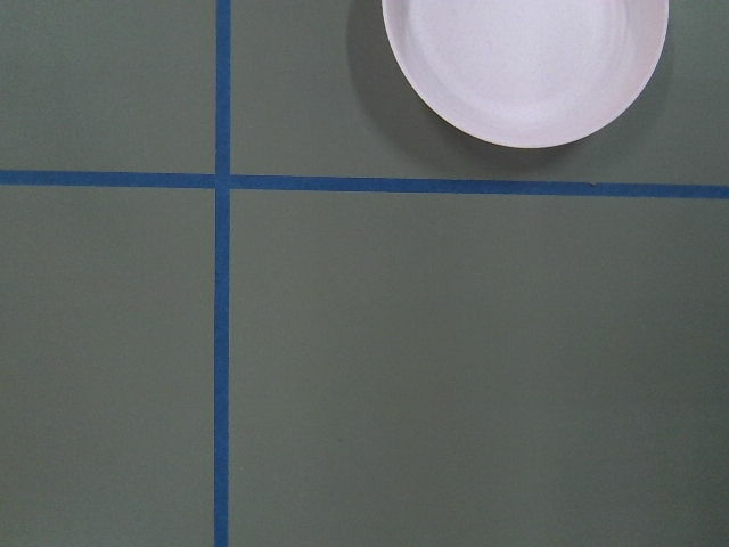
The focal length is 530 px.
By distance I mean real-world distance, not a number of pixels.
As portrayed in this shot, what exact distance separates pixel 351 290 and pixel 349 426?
9.9 centimetres

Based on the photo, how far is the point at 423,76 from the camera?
1.194ft

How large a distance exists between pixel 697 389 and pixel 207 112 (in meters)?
0.41

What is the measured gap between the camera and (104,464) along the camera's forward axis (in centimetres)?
36.9

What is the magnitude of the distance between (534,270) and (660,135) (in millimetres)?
138

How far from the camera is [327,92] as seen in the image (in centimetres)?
37.3

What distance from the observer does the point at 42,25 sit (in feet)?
1.17

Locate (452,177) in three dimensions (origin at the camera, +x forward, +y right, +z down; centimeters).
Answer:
(38.1, 6.4, -7.1)

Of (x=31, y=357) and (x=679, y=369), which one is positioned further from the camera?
(x=679, y=369)

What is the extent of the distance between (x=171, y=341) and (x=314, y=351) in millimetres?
100

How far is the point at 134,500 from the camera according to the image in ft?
1.22

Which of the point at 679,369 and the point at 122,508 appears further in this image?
the point at 679,369

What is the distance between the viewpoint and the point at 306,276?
14.80 inches

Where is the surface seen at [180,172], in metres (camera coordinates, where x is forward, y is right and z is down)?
(0.367, -0.128, -0.072)

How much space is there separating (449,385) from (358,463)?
0.09 meters

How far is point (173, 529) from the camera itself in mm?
374

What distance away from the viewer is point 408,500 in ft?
1.27

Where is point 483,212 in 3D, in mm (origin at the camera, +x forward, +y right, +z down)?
(384, 86, -46)

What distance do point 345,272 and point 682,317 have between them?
0.26 meters

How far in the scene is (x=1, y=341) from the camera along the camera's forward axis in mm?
362

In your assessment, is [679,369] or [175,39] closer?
[175,39]
